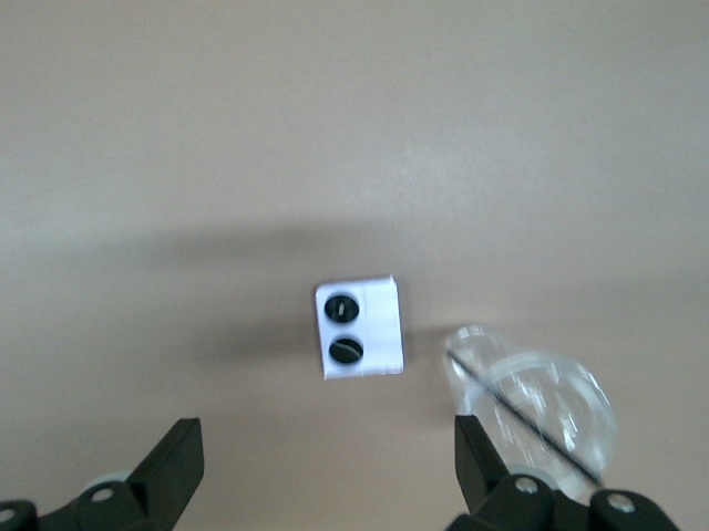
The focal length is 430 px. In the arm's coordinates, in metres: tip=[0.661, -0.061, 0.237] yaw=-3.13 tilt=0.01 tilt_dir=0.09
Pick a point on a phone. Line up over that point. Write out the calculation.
Phone: at (359, 330)
Where the gripper would land: (346, 303)
Error right in the picture ≈ 0.012 m
Error up in the picture ≈ -0.025 m
Picture right, in the arm's axes = (cos(yaw), sin(yaw)) = (cos(-3.13), sin(-3.13)) = (-1.000, -0.012)
Picture up, in the arm's axes = (-sin(yaw), cos(yaw)) = (0.012, -1.000)
Move = error right × picture right + error up × picture up = 0.012 × (-1.000, -0.012) + (-0.025) × (0.012, -1.000) = (-0.012, 0.025) m
New position = tip + move = (0.661, -0.061) + (-0.012, 0.025) = (0.649, -0.036) m
Distance to move = √((-0.012)² + 0.025²) = 0.028 m
Lined up already (within 0.02 m)? 0.028 ≥ 0.02, so no
